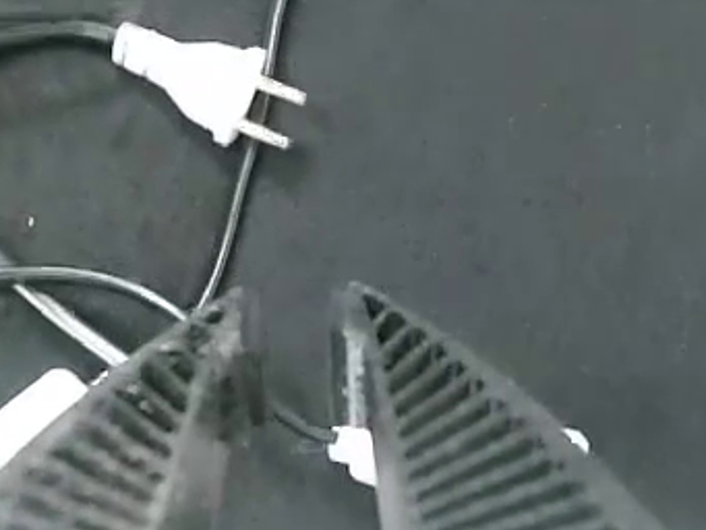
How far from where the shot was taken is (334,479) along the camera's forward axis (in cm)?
22.9

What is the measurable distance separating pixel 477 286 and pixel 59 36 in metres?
0.125

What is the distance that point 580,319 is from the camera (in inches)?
10.02

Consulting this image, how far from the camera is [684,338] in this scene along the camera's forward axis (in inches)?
10.31

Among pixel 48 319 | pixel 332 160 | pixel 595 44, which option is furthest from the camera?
pixel 595 44

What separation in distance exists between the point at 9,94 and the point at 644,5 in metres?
0.186

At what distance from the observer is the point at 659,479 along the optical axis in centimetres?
25.1

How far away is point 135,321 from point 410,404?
0.133 meters

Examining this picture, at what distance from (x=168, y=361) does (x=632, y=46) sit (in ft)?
0.691

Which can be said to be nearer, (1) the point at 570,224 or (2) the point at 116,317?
(2) the point at 116,317

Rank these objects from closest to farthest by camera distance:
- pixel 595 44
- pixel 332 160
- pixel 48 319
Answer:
1. pixel 48 319
2. pixel 332 160
3. pixel 595 44

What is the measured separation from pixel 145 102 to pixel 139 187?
2.2cm

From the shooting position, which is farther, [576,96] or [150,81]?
[576,96]

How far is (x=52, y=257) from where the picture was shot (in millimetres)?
220

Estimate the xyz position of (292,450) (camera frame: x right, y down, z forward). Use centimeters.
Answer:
(-1.4, 4.3, 22.8)

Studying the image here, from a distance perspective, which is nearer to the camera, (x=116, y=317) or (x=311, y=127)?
(x=116, y=317)

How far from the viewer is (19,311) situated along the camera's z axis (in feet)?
0.709

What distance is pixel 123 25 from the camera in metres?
0.232

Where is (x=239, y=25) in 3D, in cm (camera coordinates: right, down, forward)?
(-3.0, -6.4, 24.5)

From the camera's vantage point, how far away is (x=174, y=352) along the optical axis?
0.374ft

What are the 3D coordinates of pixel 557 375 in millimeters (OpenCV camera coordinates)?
(53, 28, 249)

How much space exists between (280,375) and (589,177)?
0.341 feet

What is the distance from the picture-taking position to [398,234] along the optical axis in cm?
24.5
